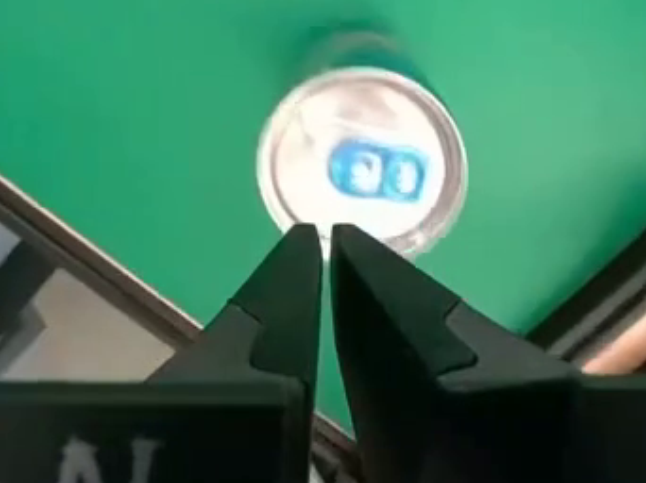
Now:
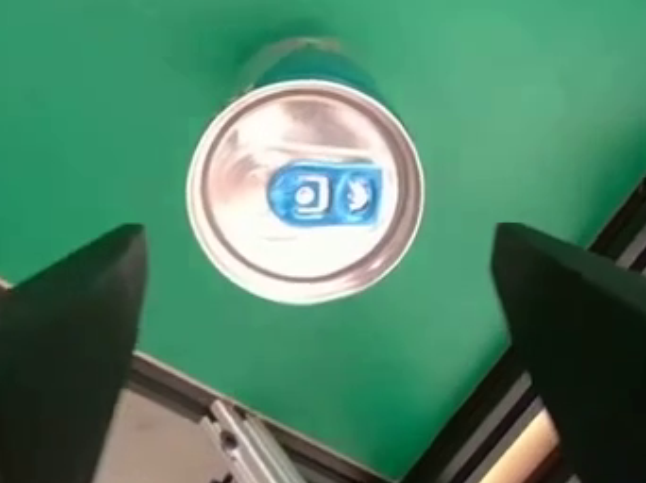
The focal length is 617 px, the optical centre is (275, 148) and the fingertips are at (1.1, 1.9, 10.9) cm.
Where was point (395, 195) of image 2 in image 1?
[440, 180]
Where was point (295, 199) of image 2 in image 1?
[351, 172]
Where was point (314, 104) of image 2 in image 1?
[379, 93]
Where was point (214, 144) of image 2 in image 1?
[285, 116]
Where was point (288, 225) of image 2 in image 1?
[342, 194]
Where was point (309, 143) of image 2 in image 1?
[369, 125]
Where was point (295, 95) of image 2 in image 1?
[364, 83]
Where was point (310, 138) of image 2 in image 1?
[371, 121]
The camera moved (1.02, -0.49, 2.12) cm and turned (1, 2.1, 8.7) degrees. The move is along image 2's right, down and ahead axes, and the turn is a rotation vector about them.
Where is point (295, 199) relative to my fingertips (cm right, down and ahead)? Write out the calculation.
Same point in image 1: (351, 172)
Lens distortion: small
With the camera's turn undone = (351, 172) rotated by (-1, -2.1, -8.7) degrees = (332, 173)
Disparity in x = 332 − 295 = 37 px
Pixels from centre = 332 − 275 = 57 px
Depth = (focal length × move right − pixels from centre × move ahead) ÷ disparity = (617 × 1.02 − 57 × 2.12) ÷ 37 = (629.34 − 120.84) ÷ 37 = 508.5 ÷ 37 = 13.7 cm
Right of the camera = (x − centre x) × depth ÷ focal length = (295 − 275) × 13.7 ÷ 617 = 0.4 cm
Down from the camera = (y − centre y) × depth ÷ focal length = (199 − 148) × 13.7 ÷ 617 = 1.1 cm
From the fingertips = (right, down, depth) − fingertips = (0.4, 1.1, 13.7) − (1.1, 1.9, 10.9) = (-0.7, -0.8, 2.8) cm
Between the fingers? no
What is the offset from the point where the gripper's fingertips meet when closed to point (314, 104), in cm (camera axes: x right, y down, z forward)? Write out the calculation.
Same point in image 1: (379, 93)
Lens distortion: small
With the camera's turn undone = (379, 93) rotated by (-1, -2.1, -8.7) degrees = (347, 91)
Disparity in x = 347 − 314 = 33 px
Pixels from centre = 347 − 275 = 72 px
Depth = (focal length × move right − pixels from centre × move ahead) ÷ disparity = (617 × 1.02 − 72 × 2.12) ÷ 33 = (629.34 − 152.64) ÷ 33 = 476.7 ÷ 33 = 14.4 cm
Right of the camera = (x − centre x) × depth ÷ focal length = (314 − 275) × 14.4 ÷ 617 = 0.9 cm
Down from the camera = (y − centre y) × depth ÷ focal length = (104 − 148) × 14.4 ÷ 617 = -1.0 cm
From the fingertips = (right, down, depth) − fingertips = (0.9, -1.0, 14.4) − (1.1, 1.9, 10.9) = (-0.2, -2.9, 3.5) cm
Between the fingers? no
